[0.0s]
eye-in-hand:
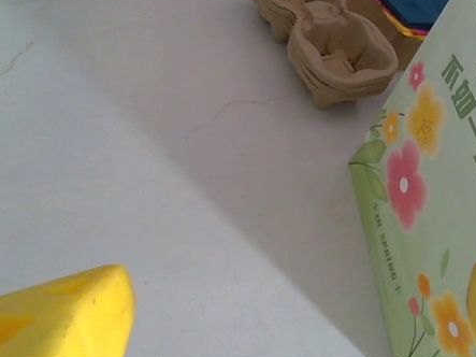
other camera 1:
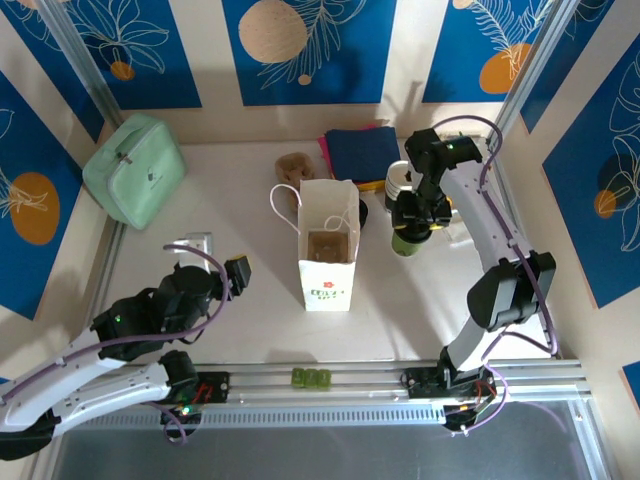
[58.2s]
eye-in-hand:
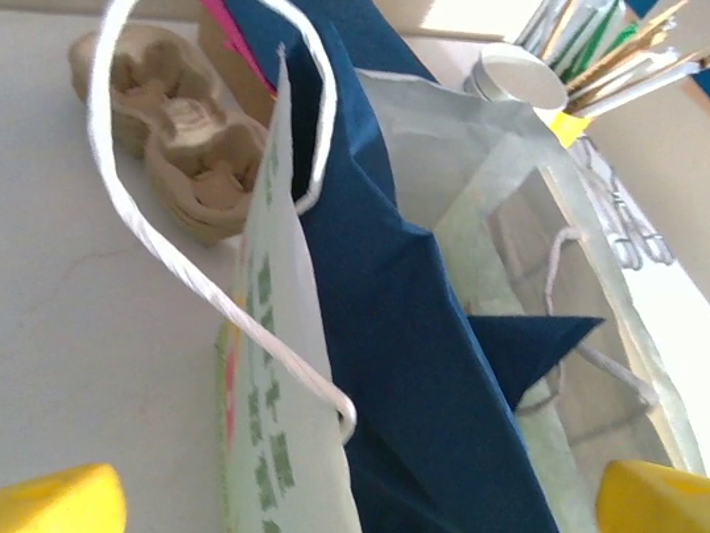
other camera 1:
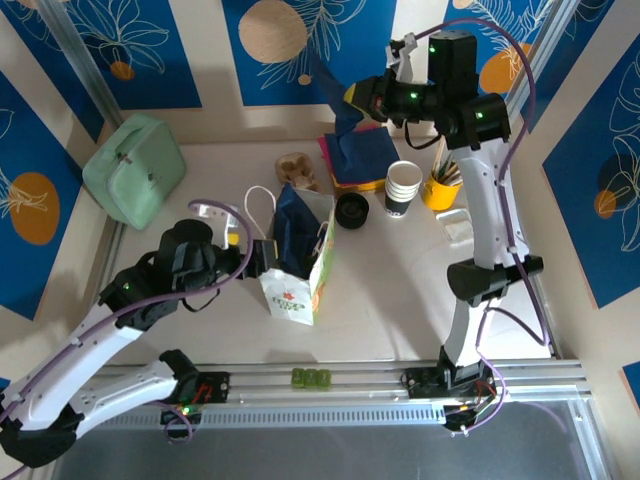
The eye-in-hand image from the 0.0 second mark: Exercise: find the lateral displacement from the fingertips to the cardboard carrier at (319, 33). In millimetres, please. Estimate: 25 mm to the right.
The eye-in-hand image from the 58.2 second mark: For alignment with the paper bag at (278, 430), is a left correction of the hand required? Yes.
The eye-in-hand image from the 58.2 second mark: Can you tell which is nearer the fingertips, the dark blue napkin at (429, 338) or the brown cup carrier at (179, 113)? The dark blue napkin, it's closer.
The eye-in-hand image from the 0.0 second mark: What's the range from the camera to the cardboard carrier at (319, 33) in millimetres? Close to 465 mm.
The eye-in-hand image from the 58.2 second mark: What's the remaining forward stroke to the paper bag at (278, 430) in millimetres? About 63 mm along the axis.
